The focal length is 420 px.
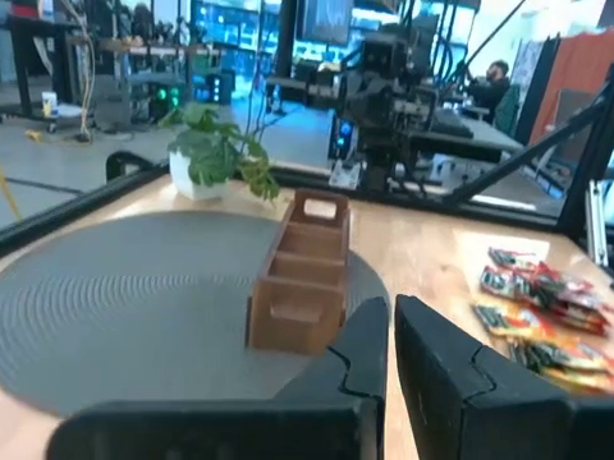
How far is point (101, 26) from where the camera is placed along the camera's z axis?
371.1 cm

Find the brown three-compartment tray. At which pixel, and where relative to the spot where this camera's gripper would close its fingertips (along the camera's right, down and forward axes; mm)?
(302, 267), offset (-24, 14, 270)

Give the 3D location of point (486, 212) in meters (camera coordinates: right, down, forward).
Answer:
(0.336, -0.032, 0.742)

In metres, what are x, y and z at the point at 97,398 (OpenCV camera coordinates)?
(-0.141, 0.114, 0.293)

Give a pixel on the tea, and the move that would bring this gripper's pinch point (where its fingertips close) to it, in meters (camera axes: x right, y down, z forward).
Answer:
(545, 314), offset (0.247, 0.076, 0.331)

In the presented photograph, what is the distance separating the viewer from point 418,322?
0.279ft

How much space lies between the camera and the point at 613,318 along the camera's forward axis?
0.465m

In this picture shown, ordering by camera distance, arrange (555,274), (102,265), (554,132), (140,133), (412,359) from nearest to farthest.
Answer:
(412,359)
(102,265)
(555,274)
(554,132)
(140,133)

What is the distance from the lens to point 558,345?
0.368 m

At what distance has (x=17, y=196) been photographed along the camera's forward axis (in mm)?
2566

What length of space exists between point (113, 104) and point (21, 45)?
0.960 m

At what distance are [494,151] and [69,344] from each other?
1.295 meters

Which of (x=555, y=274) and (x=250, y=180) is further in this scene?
(x=250, y=180)

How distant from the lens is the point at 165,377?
31.3 centimetres

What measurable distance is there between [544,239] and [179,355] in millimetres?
637

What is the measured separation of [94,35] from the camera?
3.749 metres

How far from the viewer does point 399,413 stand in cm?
29.5

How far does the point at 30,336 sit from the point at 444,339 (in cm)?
36.5
